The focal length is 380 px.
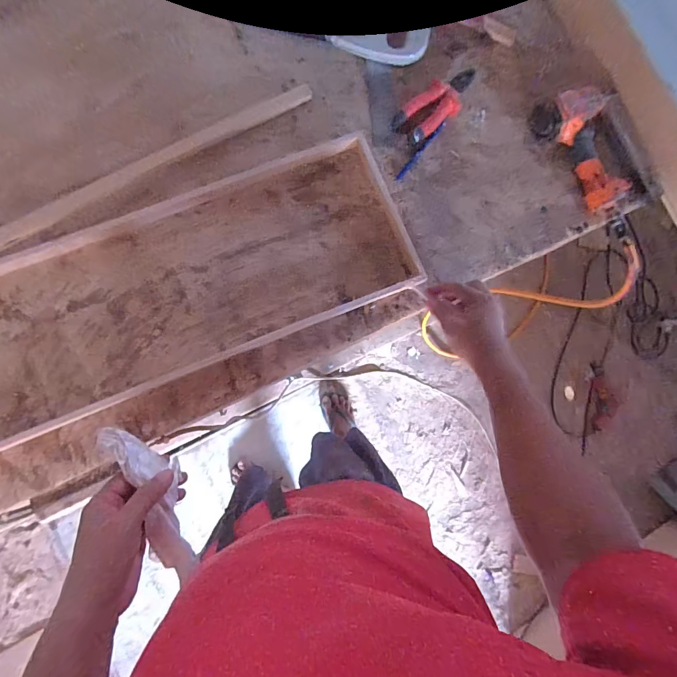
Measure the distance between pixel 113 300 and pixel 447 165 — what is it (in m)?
0.546

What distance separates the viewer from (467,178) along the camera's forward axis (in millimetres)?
613

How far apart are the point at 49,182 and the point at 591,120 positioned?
2.687 feet

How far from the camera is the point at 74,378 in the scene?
1.682 ft

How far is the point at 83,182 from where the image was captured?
0.530 metres

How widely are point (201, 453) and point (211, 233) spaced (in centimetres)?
92.7

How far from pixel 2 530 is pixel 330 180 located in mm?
1387

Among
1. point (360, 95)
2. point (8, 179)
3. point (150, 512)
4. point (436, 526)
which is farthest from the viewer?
point (436, 526)

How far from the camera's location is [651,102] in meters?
0.620

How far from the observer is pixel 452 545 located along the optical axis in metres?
1.320

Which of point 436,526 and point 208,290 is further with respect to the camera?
point 436,526

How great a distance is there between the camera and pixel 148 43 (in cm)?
56.2

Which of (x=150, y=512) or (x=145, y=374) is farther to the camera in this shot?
(x=145, y=374)

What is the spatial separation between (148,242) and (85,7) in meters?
0.359

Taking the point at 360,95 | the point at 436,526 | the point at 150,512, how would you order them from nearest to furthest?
the point at 150,512
the point at 360,95
the point at 436,526

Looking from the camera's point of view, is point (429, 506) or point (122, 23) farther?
point (429, 506)

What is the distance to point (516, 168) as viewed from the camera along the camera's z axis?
2.026 ft

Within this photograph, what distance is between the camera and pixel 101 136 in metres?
0.533

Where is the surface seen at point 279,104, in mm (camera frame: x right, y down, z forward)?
(-89, -357, 579)

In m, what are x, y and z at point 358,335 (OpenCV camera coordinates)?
(0.031, -0.005, 0.573)

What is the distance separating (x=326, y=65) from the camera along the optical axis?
0.600 m

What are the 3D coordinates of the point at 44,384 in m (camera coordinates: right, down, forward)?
(-0.390, 0.061, 0.505)

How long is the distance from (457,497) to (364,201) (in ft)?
3.796
